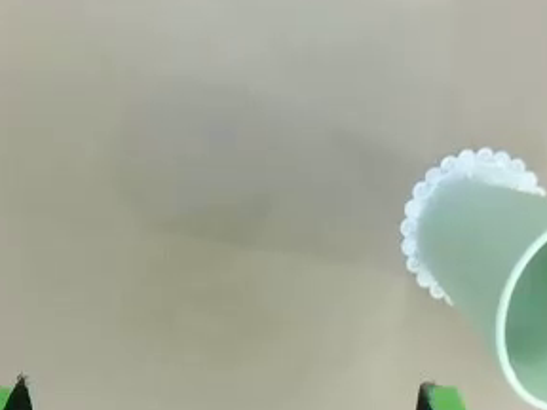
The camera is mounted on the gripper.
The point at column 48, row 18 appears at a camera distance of 0.378 metres.
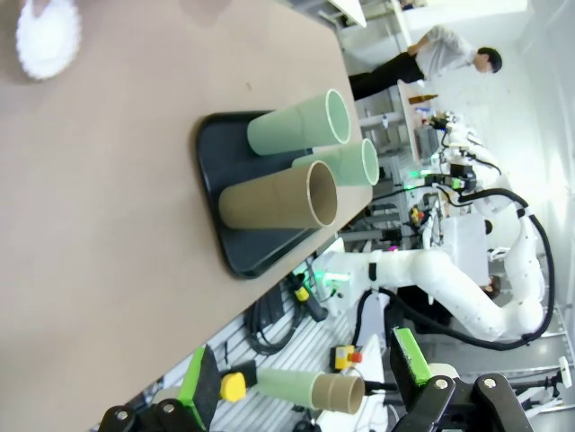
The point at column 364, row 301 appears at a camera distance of 1.032 metres.
